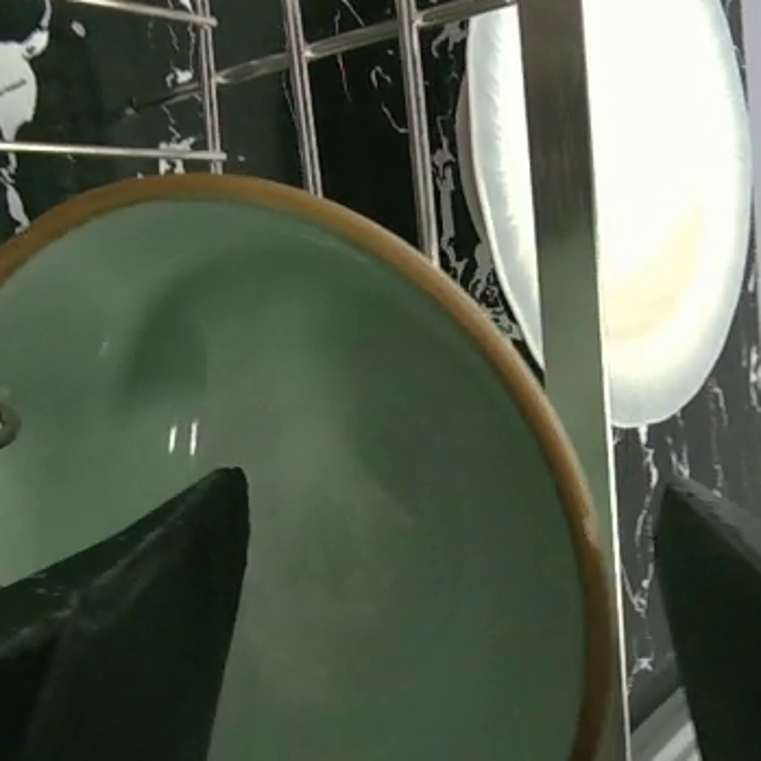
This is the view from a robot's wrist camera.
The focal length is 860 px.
- Would the pale green bowl at pixel (177, 328) mostly fit inside a crop of the image's right half?
- No.
- Suppose the image is mirrored so that its top and bottom trade places. Is the pale green bowl at pixel (177, 328) then on the left or right side?
- Left.
- Which side edge of the frame is the white plate at pixel (672, 142) farthest from: right or left?
- Left.
